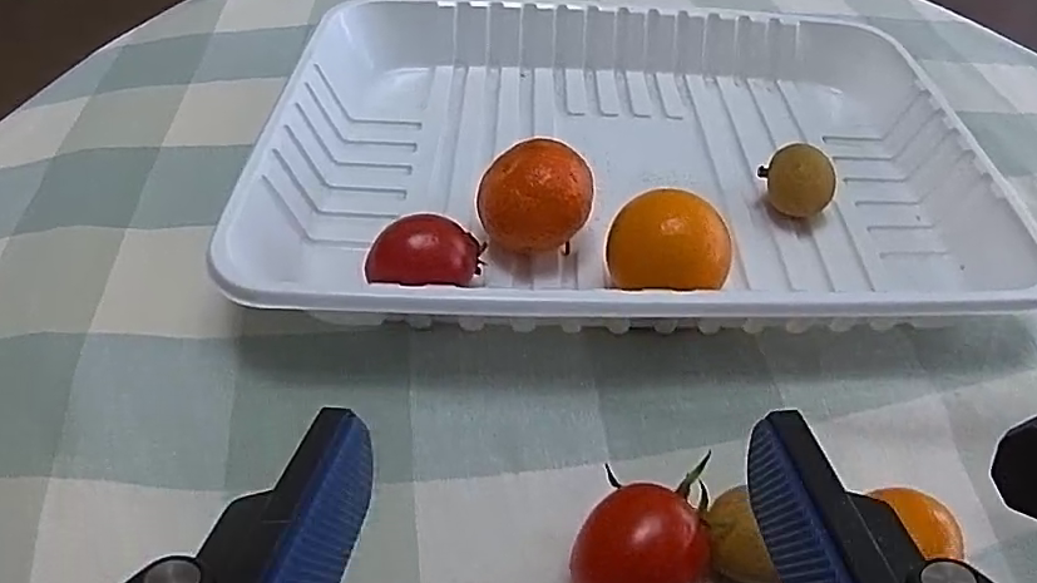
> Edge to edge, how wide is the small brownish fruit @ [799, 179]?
about 3.0 cm
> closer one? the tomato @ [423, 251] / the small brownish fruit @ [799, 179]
the tomato
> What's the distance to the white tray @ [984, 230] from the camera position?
about 26.5 cm
